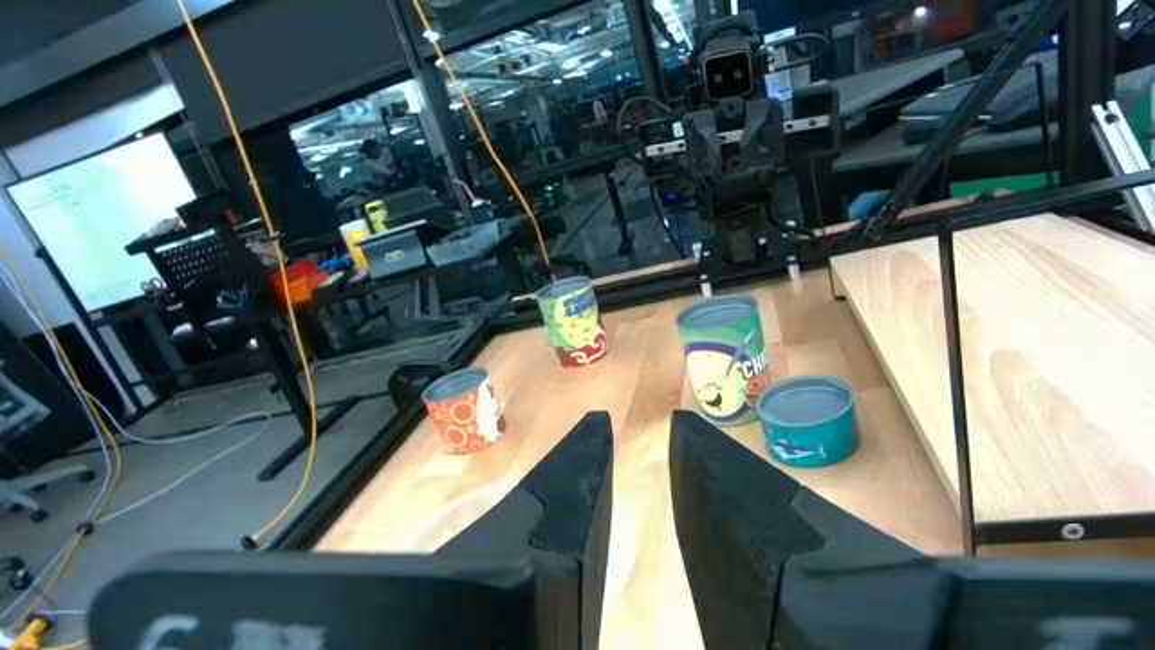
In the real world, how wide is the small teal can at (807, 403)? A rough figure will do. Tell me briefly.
Edge to edge, the small teal can at (807, 403) spans 0.06 m.

